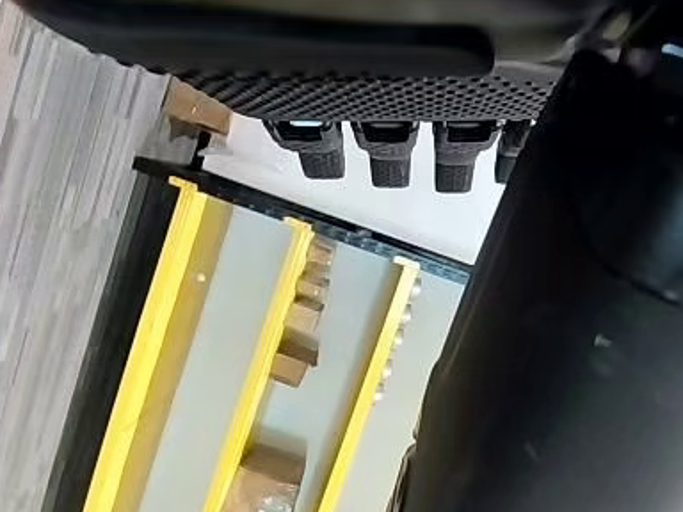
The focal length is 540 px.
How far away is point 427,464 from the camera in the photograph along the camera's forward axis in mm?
74

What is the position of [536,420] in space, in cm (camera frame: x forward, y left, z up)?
(5.8, -2.2, -1.9)

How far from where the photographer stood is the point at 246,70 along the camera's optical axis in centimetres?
6.9

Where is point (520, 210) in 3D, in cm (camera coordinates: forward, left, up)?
(5.7, -2.0, 0.5)

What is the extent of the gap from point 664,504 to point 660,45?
1.99 inches

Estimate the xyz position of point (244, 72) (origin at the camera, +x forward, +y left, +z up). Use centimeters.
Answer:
(7.3, 1.2, 2.4)

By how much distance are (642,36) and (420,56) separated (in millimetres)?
23

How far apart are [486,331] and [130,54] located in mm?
53

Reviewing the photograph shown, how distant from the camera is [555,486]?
0.198 ft

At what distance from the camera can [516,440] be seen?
6.0cm

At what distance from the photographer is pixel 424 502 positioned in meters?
0.075

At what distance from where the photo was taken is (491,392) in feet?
0.202

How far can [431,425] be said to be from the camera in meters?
0.073

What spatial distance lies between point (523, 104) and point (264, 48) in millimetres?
48

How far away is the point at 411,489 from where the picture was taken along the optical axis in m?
0.079

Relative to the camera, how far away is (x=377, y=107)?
0.312 ft
